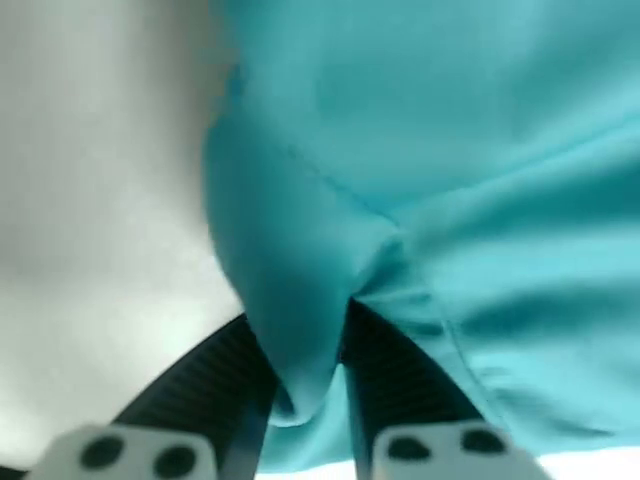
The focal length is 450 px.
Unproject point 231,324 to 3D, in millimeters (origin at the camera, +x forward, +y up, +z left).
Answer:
(113, -21, 25)

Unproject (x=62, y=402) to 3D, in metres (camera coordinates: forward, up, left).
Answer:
(0.146, -0.053, 0.087)

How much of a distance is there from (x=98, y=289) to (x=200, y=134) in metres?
0.054

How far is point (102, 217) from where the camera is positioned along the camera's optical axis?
0.107 m

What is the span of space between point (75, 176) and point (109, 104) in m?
0.021

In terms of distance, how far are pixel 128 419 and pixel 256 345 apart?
0.106 feet

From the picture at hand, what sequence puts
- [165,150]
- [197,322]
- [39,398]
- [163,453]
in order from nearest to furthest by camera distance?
[163,453]
[165,150]
[197,322]
[39,398]

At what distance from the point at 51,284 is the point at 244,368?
2.40 inches

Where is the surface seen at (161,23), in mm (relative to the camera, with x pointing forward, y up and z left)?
(83, 40, 31)

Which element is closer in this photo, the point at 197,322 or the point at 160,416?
the point at 160,416

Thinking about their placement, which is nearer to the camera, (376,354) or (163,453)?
(163,453)

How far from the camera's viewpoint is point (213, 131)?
0.095 meters

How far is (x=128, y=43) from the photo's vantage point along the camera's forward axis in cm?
8.5

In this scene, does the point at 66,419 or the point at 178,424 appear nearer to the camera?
the point at 178,424

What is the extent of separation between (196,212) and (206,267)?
15 millimetres

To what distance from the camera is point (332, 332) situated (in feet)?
0.382

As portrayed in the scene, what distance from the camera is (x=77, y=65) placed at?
8.8 centimetres

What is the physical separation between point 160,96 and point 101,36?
0.56 inches

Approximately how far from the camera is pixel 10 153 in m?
0.100

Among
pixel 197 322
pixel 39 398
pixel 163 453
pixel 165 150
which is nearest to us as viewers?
pixel 163 453

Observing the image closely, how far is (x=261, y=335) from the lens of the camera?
0.373ft

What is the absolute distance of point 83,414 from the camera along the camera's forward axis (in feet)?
0.487

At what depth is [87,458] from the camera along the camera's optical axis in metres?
0.070
